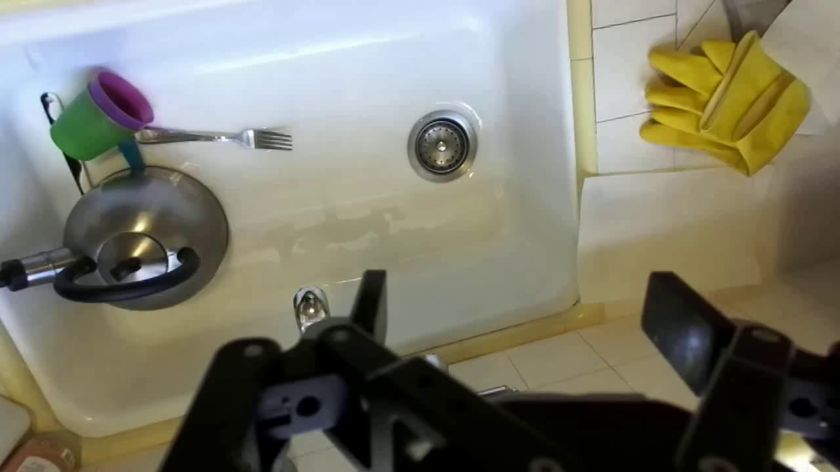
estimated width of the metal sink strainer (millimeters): 110
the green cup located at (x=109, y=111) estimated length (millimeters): 118
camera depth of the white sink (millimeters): 817
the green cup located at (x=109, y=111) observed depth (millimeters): 585
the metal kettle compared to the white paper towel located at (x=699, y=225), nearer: metal kettle
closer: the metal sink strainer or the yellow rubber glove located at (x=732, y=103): yellow rubber glove
